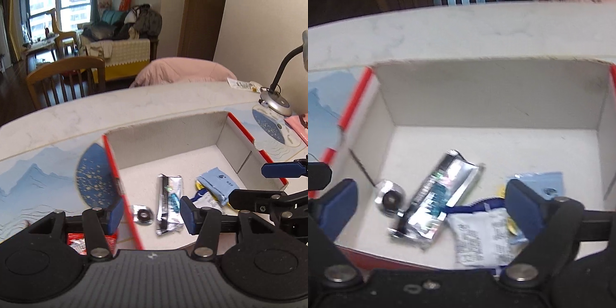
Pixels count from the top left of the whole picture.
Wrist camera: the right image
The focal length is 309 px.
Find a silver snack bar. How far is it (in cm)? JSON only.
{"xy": [439, 195], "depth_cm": 31.8}
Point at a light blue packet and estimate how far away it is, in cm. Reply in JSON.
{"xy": [542, 182], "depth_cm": 30.5}
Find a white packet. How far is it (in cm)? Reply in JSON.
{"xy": [480, 238], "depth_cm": 27.9}
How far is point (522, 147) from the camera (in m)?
0.365
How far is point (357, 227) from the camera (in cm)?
33.1
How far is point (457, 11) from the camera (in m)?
0.619
